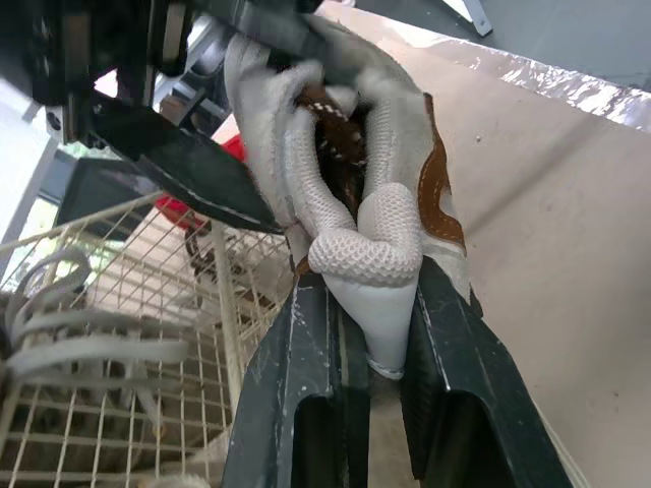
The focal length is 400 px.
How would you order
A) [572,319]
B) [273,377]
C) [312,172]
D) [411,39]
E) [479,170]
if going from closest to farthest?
[273,377]
[312,172]
[572,319]
[479,170]
[411,39]

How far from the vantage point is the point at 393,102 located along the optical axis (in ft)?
0.307

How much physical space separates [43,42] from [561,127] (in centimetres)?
26.2

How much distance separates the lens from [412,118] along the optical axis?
0.095 metres

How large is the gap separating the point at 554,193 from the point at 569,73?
0.301 feet

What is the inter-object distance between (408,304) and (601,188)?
0.203 m

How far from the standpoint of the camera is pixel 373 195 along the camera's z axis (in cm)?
7.8

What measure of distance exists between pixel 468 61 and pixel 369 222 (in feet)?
1.034

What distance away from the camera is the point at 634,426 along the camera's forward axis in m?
0.161

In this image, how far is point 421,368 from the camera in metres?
0.062

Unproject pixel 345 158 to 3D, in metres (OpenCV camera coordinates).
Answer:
(0.004, -0.019, 0.093)

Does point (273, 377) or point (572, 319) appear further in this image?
point (572, 319)

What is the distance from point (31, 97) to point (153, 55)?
3.4 cm

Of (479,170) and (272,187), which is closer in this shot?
(272,187)

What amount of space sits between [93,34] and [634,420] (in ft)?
0.764

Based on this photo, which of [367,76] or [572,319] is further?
[572,319]

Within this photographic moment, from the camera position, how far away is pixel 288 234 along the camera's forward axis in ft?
0.307

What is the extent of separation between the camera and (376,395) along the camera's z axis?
7.1 centimetres

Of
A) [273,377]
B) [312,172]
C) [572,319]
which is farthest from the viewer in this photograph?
[572,319]

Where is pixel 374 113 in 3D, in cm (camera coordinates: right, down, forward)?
(1.1, -3.0, 9.3)

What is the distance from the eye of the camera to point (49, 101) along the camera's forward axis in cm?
10.7

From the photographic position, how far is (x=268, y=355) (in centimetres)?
6.3

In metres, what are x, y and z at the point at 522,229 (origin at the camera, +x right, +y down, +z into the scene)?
(0.113, -0.007, 0.233)
